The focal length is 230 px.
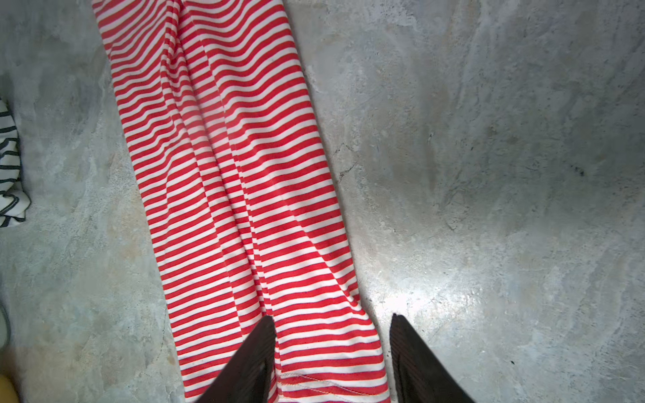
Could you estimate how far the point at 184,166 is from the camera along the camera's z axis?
214 millimetres

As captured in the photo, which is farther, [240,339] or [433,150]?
[240,339]

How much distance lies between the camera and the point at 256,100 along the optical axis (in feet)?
0.642

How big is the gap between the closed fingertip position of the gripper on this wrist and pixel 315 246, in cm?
8.4

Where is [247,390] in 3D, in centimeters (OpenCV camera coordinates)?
(-2.8, 6.0, 7.5)

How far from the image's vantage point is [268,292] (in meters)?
0.200

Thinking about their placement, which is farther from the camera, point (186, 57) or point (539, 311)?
point (186, 57)

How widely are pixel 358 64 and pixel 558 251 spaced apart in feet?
0.590

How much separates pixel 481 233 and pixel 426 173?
0.172 ft

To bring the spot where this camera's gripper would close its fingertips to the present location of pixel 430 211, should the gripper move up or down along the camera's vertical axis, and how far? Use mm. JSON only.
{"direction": "up", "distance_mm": 42}

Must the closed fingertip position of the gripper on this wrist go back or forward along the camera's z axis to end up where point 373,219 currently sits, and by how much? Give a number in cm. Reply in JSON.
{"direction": "forward", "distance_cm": 8.3}

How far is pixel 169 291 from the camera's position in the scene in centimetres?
23.1

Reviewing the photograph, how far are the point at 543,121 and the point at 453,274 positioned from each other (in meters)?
0.109

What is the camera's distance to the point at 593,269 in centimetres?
13.9

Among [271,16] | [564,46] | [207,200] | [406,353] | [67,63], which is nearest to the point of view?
[406,353]

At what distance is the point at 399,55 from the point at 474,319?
18.4 cm

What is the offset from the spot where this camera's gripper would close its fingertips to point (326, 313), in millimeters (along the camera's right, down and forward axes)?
(-2, 38, 92)

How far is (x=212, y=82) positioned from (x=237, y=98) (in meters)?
0.046

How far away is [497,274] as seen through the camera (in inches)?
6.07

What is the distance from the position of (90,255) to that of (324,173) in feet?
1.059

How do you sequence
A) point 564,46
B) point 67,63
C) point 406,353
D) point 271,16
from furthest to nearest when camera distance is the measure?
point 67,63 → point 271,16 → point 564,46 → point 406,353

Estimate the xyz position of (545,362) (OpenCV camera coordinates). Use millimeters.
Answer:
(141, 101, 149)

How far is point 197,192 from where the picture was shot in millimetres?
214

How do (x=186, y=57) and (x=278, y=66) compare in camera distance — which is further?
(x=186, y=57)

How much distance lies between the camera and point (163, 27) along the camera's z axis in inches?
8.61

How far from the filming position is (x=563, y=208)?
142 millimetres

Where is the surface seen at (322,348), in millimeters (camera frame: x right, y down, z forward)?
(-7, 118, 190)
